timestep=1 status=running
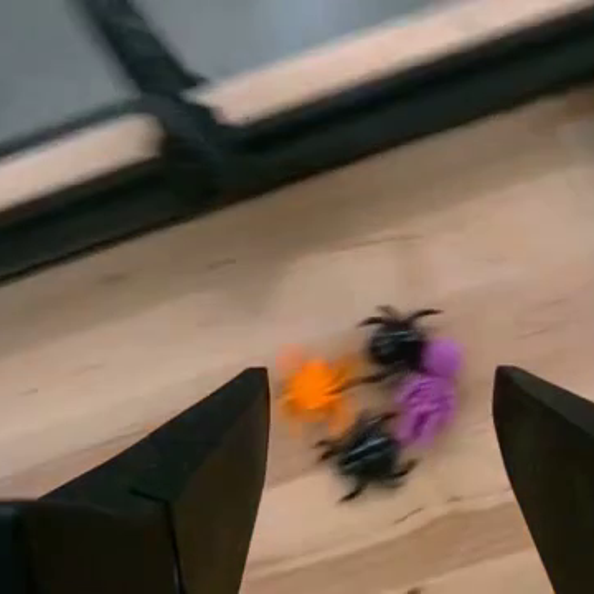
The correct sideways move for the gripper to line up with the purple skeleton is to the right.
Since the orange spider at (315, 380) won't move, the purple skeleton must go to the left in the image to meet it.
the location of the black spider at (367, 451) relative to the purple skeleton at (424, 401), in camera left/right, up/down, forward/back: 1.8 centimetres left, 1.7 centimetres down and 0.3 centimetres forward
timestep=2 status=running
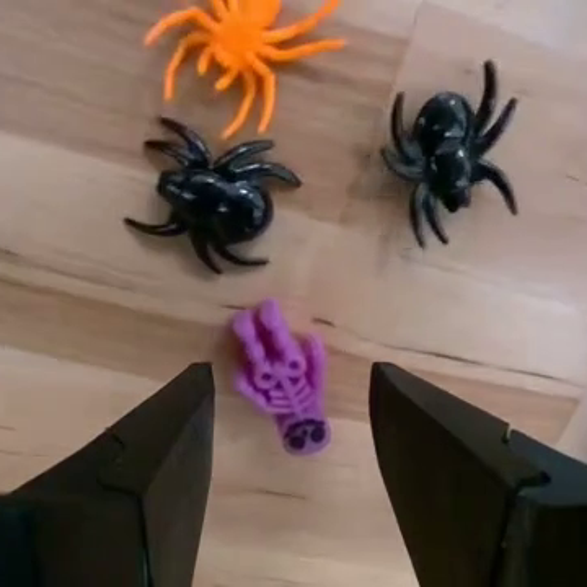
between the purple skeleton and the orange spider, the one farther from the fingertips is the orange spider.
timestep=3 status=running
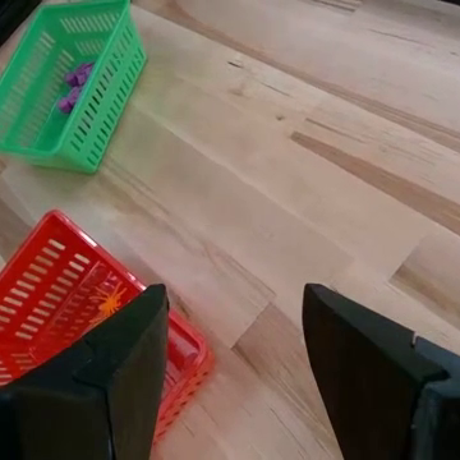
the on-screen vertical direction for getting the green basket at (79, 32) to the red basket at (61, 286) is down
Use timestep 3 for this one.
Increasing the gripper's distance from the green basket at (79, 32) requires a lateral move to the right.
